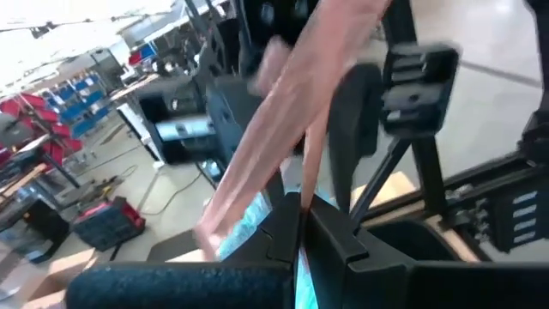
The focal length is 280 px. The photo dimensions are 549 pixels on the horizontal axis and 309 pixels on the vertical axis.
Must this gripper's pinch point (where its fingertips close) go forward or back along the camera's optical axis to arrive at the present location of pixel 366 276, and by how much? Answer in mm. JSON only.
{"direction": "back", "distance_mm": 60}

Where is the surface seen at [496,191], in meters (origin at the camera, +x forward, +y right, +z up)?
(0.577, 0.462, -0.073)

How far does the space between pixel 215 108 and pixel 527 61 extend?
2820 millimetres

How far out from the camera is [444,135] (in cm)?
184.9

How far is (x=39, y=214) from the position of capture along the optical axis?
9.742ft

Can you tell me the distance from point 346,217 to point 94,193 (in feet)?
13.966

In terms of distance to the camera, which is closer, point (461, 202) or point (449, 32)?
point (461, 202)

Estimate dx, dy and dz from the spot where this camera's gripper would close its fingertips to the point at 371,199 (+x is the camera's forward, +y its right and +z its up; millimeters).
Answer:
(464, 186, -69)

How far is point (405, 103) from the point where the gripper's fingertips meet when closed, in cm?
10.6

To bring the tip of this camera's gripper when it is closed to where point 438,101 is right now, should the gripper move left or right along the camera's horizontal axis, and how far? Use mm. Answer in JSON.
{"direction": "right", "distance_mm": 91}

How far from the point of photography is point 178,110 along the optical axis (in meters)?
0.170

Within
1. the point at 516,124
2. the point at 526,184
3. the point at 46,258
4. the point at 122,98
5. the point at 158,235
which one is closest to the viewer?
the point at 526,184

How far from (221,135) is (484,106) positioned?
233.8cm

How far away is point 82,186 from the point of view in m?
3.915

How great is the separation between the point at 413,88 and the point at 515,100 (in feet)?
7.467

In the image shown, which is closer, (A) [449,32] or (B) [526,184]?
(B) [526,184]

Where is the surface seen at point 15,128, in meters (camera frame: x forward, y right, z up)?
(3.453, -3.283, 0.358)

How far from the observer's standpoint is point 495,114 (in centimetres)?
180.8

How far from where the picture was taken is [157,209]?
276.2cm

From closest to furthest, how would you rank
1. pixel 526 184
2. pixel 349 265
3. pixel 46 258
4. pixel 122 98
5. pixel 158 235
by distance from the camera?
pixel 349 265 < pixel 526 184 < pixel 158 235 < pixel 46 258 < pixel 122 98

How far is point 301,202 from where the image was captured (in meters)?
0.092

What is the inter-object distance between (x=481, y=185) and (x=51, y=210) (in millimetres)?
3932

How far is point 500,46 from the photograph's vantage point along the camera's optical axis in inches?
94.12

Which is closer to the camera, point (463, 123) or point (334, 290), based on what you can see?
point (334, 290)

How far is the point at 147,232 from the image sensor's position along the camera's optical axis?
2.485m

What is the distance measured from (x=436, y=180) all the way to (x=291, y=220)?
0.554 metres

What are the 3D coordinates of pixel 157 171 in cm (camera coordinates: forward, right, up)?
(363.0, -155.8, -18.8)
